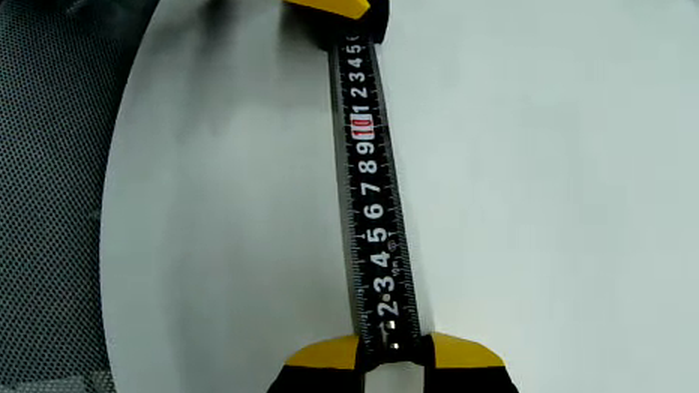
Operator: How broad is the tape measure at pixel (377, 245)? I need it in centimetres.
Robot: About 2.2 centimetres.
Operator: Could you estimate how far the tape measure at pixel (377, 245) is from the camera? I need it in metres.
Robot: About 0.118 metres.
